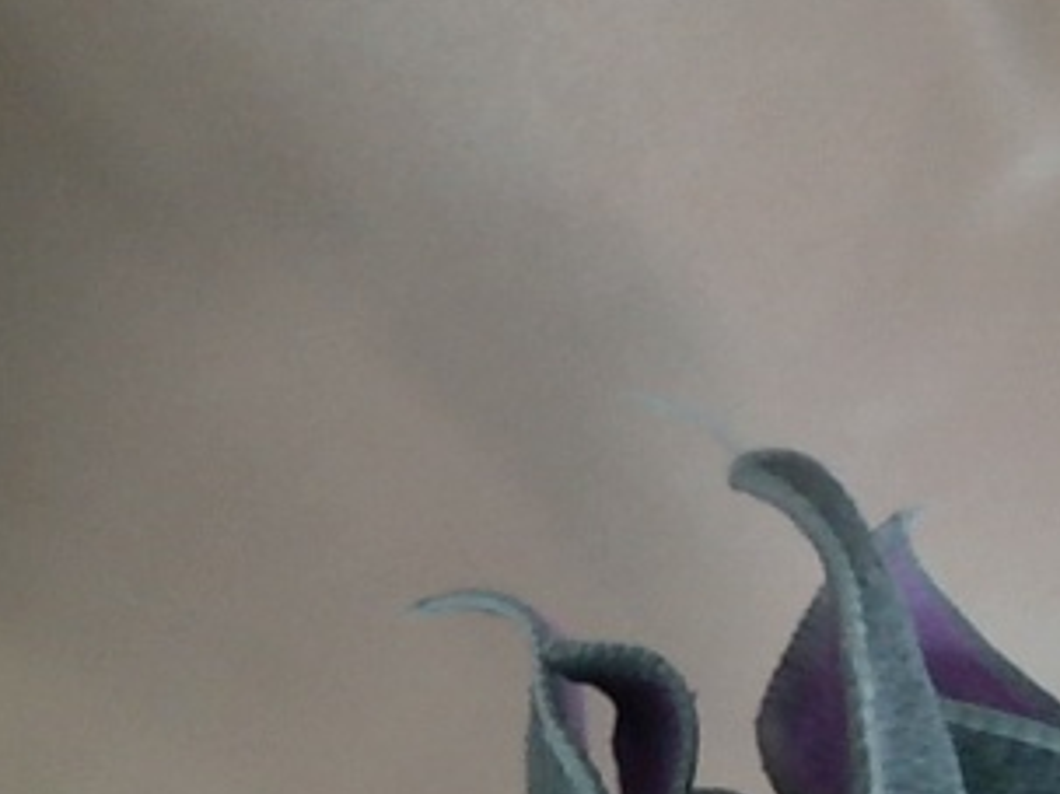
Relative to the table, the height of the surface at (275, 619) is 0.0 cm.
